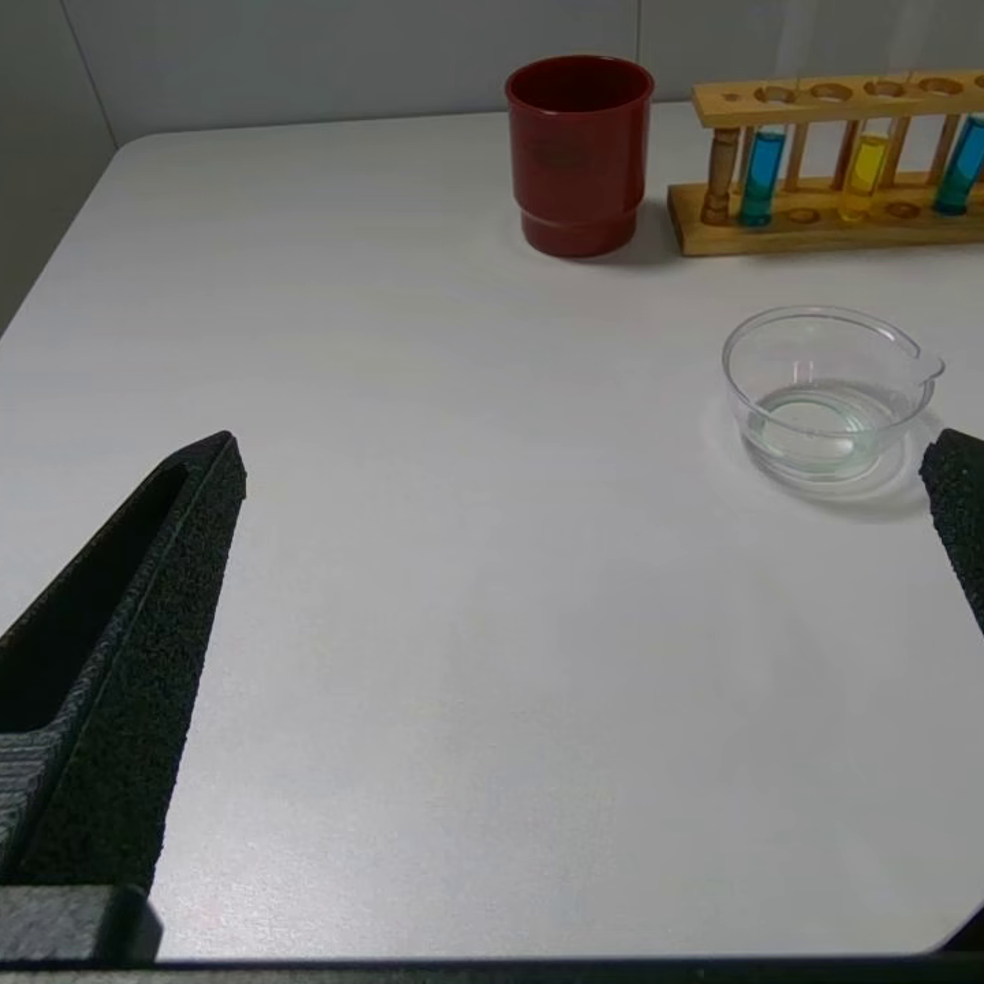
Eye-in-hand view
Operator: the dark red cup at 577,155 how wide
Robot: Approx. 7.5 cm.
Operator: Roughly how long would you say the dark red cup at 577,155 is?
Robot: Approx. 11.6 cm.
